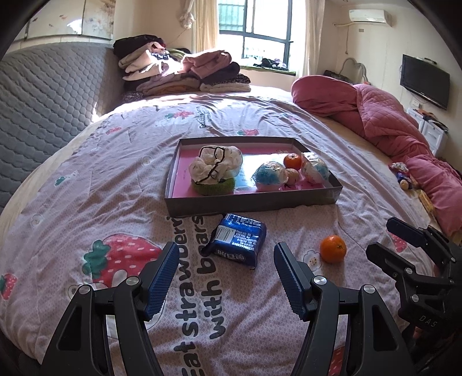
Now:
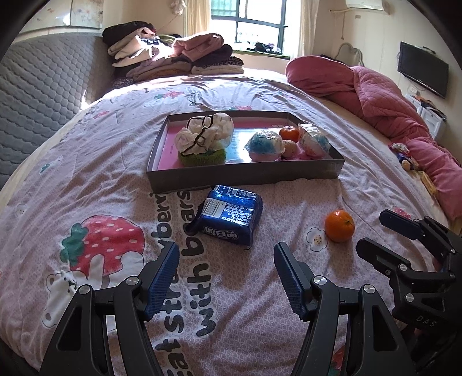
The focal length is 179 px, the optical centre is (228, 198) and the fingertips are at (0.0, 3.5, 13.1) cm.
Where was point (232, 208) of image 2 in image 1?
[240, 235]
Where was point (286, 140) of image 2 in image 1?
[289, 169]
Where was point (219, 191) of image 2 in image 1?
[229, 219]
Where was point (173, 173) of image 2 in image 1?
[188, 200]
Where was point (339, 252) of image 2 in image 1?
[332, 271]
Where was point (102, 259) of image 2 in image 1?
[125, 274]
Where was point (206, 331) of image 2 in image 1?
[217, 335]
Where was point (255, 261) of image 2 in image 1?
[258, 278]
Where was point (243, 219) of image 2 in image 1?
[250, 245]
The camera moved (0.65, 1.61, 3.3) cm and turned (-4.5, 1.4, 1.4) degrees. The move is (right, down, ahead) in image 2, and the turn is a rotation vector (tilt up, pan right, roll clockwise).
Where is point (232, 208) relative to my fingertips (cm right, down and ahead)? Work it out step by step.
Same point in image 1: (240, 235)
Lens distortion: small
With the camera's turn undone = (240, 235) rotated by (4.5, -1.4, -1.4) degrees = (236, 220)
Disparity in y = 220 − 208 = 12 px
Pixels from centre = 220 − 198 = 22 px
Depth = (focal length × move down − pixels from centre × move ahead) ÷ disparity = (179 × 1.61 − 22 × 3.3) ÷ 12 = (288.19 − 72.6) ÷ 12 = 215.59 ÷ 12 = 18.0 cm
Right of the camera = (x − centre x) × depth ÷ focal length = (232 − 228) × 18.0 ÷ 179 = 0.4 cm
Down from the camera = (y − centre y) × depth ÷ focal length = (208 − 198) × 18.0 ÷ 179 = 1.0 cm
From the fingertips = (right, down, depth) − fingertips = (0.4, 1.0, 18.0) − (0.0, 3.5, 13.1) = (0.4, -2.5, 4.9) cm
Between the fingers? no
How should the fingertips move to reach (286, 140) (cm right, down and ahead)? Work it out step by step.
Same point in image 1: (289, 169)
Lens distortion: too large to triangulate
Depth by eye ≈ 27.5 cm
Right of the camera ≈ 9.6 cm
Down from the camera ≈ -9.6 cm
From the fingertips = (right, down, depth) − fingertips = (9.6, -9.6, 27.5) − (0.0, 3.5, 13.1) = (9.6, -13.1, 14.4) cm
Between the fingers? no
